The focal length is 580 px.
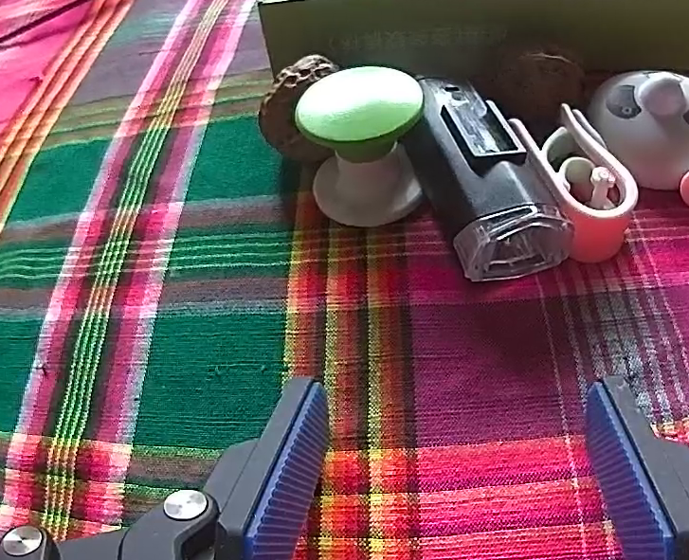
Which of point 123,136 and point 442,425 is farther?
point 123,136

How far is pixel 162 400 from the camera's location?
0.137 metres

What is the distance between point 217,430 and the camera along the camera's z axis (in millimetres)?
130

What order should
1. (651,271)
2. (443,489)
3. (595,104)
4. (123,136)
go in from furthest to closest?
(123,136)
(595,104)
(651,271)
(443,489)

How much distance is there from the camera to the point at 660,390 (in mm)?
117

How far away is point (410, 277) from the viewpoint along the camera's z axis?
14.6 cm

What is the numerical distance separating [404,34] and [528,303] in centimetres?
9.7

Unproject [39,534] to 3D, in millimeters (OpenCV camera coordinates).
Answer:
(-47, 38, 73)

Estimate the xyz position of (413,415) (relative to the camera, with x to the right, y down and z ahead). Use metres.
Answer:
(0.014, 0.030, 0.125)

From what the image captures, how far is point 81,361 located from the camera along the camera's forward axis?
14.7 centimetres

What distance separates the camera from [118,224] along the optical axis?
0.174 m

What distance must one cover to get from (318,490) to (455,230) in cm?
6.8

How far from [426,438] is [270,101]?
0.331 feet

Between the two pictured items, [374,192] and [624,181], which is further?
[374,192]

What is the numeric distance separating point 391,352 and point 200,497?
64 millimetres

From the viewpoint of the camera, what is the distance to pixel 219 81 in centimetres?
21.0

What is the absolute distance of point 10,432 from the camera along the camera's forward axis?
0.137 metres

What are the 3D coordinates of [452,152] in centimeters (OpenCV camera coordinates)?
(2.7, -3.2, 14.1)

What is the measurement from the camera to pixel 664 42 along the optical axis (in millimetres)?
168

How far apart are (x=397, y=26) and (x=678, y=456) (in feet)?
0.490

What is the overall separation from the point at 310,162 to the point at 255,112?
0.035m

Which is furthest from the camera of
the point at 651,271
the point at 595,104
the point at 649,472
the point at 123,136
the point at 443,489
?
the point at 123,136
